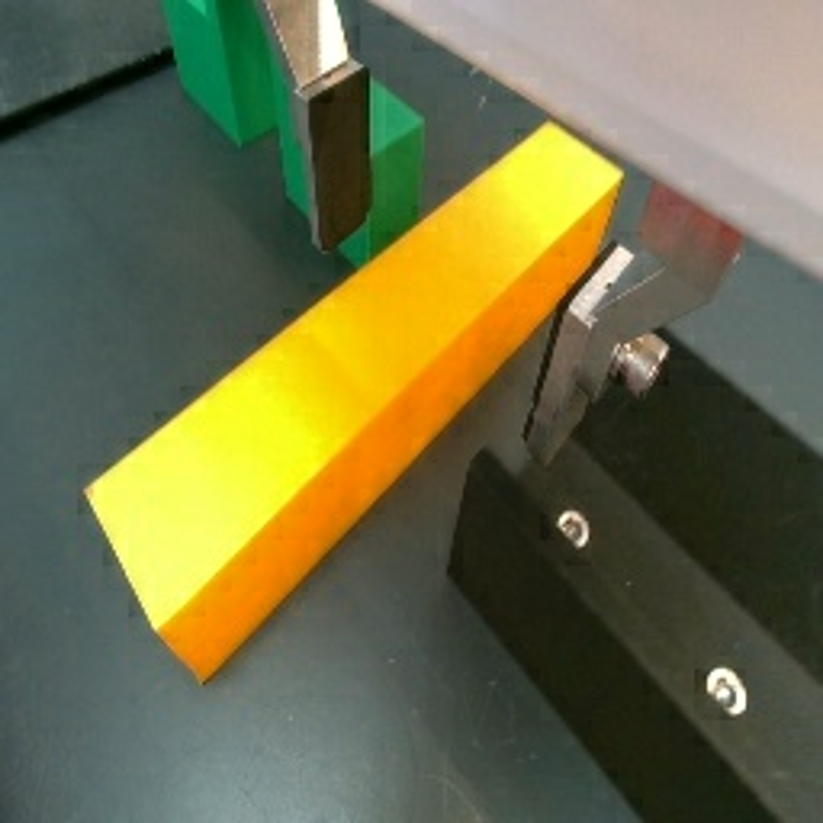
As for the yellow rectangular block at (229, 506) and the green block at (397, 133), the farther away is the green block.
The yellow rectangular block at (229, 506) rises 37 mm from the table.
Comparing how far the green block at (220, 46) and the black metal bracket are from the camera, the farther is the green block.
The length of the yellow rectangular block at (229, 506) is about 198 mm.
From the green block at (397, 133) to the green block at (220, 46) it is 104 mm.
